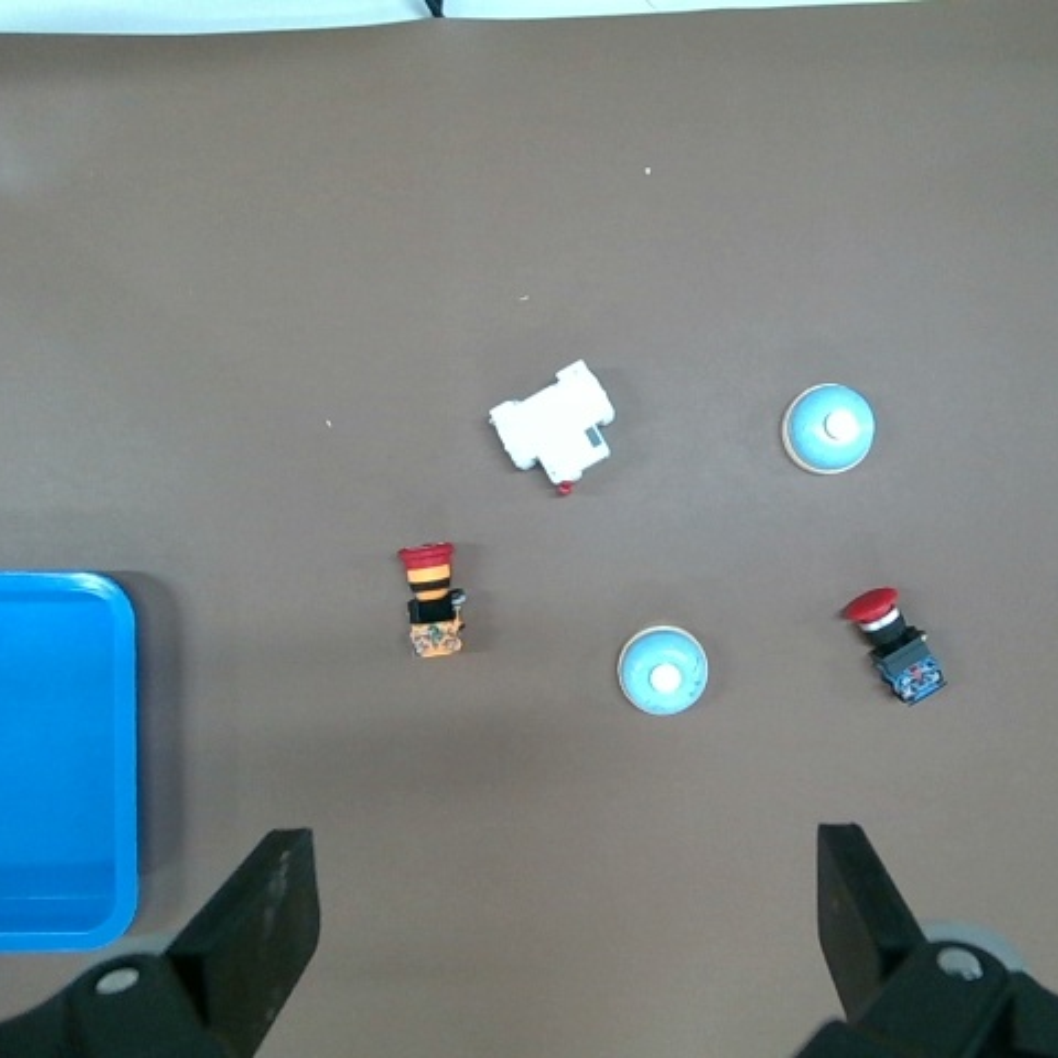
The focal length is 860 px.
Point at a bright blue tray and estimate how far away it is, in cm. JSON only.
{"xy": [23, 655], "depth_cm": 60.6}
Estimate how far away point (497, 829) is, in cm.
61.8
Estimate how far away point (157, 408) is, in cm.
60.9
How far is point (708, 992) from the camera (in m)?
0.622
